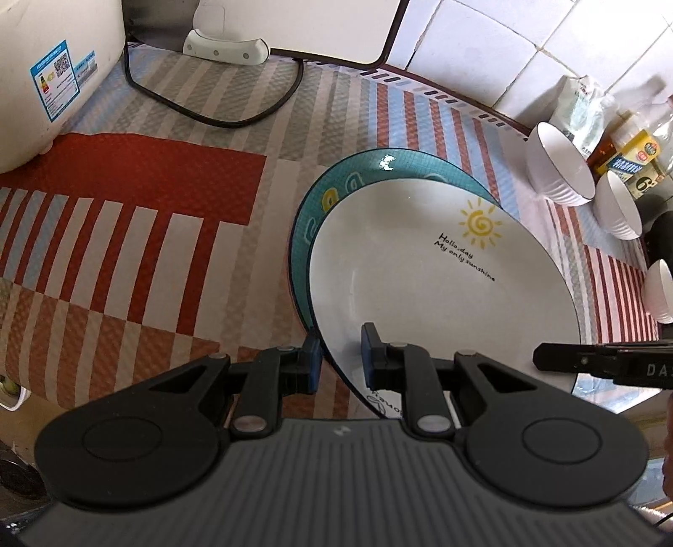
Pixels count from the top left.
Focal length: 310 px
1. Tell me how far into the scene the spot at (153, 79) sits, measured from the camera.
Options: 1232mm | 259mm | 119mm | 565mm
259mm
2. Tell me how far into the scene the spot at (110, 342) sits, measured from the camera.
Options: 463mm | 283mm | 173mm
173mm
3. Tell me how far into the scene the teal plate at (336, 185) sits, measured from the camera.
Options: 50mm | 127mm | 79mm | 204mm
204mm
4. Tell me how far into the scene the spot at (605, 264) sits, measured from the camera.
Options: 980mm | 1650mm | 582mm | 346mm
346mm
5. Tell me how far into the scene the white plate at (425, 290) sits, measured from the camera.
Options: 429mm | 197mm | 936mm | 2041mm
197mm
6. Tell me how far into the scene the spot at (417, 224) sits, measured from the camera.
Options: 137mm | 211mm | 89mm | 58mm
211mm
